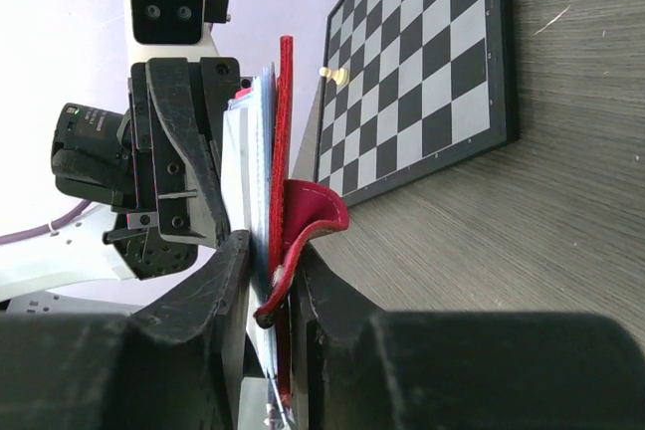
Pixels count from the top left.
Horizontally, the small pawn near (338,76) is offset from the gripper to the right.
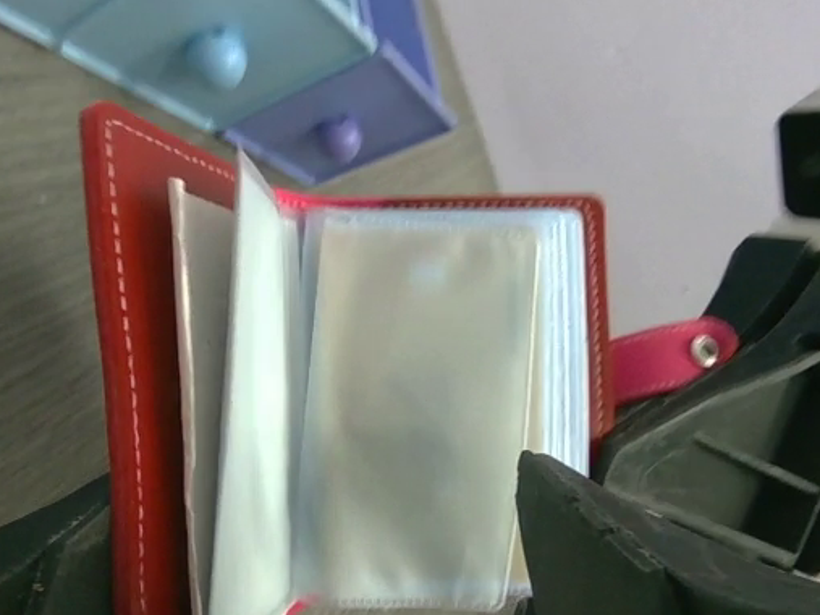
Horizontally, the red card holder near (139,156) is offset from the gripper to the left.
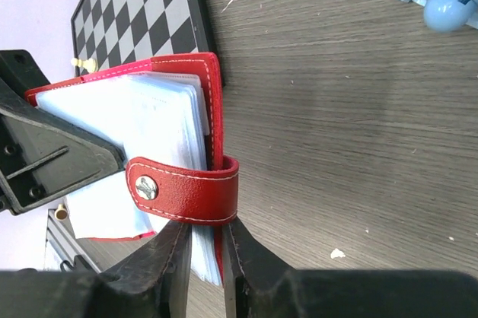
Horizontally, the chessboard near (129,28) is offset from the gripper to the left.
